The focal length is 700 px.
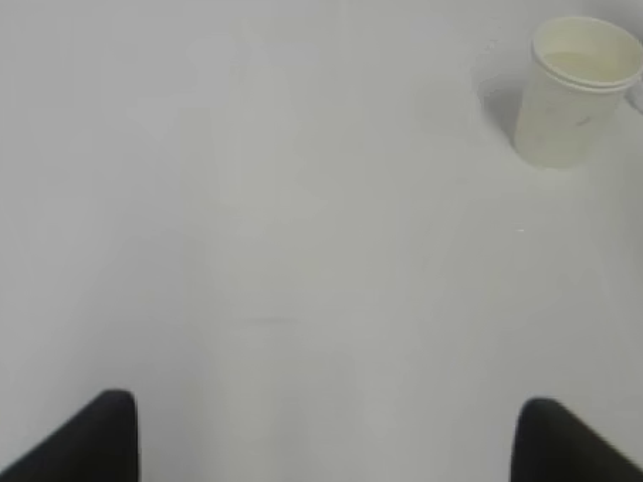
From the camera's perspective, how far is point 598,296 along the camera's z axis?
416 mm

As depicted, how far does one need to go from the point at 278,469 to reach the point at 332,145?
243mm

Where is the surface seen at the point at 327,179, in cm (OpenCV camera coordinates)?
(0.4, -4.2, 47.7)

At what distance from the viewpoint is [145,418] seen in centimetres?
35.6

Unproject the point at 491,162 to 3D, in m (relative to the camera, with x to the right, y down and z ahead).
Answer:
(0.120, -0.056, 0.493)

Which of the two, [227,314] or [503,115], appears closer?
[227,314]

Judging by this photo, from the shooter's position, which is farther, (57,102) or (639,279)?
(57,102)

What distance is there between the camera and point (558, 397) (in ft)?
1.215

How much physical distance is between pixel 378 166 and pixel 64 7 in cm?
32.6

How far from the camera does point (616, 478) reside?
0.299ft

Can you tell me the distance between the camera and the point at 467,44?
23.21 inches

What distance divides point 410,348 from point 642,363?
12.7 cm

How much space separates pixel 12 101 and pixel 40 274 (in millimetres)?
176

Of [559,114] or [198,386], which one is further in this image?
[559,114]

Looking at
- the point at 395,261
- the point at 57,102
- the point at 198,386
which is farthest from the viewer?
the point at 57,102

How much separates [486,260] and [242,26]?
30.8cm

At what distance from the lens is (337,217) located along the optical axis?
1.487 feet

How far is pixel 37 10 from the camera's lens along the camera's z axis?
0.605 metres

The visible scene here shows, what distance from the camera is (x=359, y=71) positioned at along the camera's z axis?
1.840 feet

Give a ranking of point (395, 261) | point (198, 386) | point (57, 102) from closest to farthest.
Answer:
point (198, 386)
point (395, 261)
point (57, 102)

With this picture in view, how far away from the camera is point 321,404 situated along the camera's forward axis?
364 millimetres

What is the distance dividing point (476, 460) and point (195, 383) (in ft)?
0.489

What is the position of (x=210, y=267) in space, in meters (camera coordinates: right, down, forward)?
(-0.067, 0.016, 0.423)
